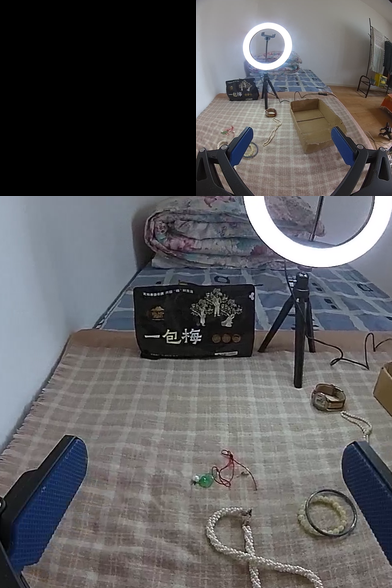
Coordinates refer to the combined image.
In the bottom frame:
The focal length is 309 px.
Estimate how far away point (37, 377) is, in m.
0.524
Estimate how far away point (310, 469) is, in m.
0.385
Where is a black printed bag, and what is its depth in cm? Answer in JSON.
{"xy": [194, 328], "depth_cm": 60.3}
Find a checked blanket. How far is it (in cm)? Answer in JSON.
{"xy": [135, 417], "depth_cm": 47.0}
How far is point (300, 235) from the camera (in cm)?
118.3
